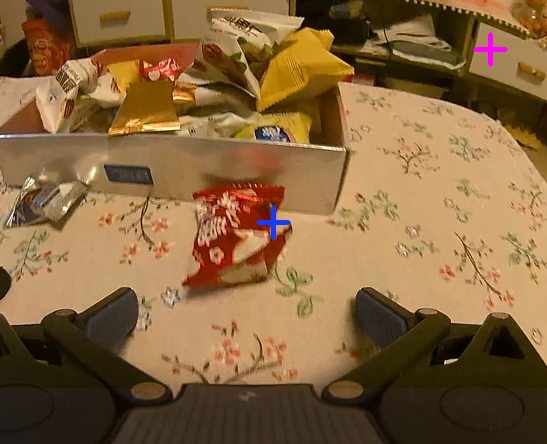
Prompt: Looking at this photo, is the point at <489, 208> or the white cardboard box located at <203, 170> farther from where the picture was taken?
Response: The point at <489, 208>.

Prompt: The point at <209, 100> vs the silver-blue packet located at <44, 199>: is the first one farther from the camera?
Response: Yes.

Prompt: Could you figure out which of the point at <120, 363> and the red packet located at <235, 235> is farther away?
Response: The red packet located at <235, 235>.

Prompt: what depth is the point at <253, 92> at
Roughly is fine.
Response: 22 cm.

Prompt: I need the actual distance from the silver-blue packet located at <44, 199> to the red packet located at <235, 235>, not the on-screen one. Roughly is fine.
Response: 13 cm.

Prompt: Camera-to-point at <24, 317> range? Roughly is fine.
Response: 13 cm.

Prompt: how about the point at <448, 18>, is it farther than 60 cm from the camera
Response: Yes.

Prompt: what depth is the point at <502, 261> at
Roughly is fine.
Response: 18 cm.

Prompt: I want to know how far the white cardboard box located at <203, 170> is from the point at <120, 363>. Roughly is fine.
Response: 13 cm.

